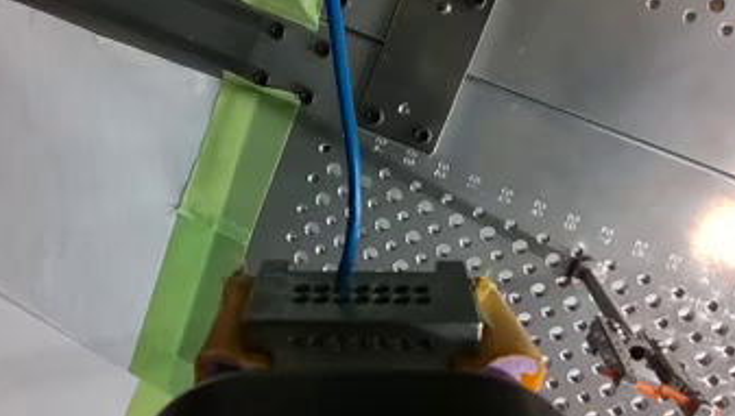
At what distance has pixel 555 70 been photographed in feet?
1.218

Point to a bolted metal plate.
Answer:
(426, 59)

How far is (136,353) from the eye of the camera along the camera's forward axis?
443 millimetres

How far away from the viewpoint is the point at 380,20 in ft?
1.247

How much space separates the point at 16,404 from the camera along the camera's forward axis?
470mm

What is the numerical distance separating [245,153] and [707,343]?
294mm

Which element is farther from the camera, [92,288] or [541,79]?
[92,288]

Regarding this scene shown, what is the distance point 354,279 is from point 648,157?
29.5 centimetres

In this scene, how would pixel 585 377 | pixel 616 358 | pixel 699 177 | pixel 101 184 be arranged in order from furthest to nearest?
1. pixel 101 184
2. pixel 585 377
3. pixel 699 177
4. pixel 616 358

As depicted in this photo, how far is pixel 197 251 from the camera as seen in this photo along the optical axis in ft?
1.388

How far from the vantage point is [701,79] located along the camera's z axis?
0.360 meters

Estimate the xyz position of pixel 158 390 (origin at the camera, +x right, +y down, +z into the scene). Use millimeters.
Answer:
(-142, 125, 445)

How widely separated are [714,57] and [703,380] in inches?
7.22

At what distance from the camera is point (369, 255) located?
40.6 cm

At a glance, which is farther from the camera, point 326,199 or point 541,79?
point 326,199

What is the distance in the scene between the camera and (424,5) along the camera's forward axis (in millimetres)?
372

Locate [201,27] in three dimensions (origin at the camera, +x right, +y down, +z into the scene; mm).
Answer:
(-102, -112, 404)

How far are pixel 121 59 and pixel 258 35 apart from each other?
92mm

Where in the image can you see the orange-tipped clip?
[640, 358]

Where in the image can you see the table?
(651,35)
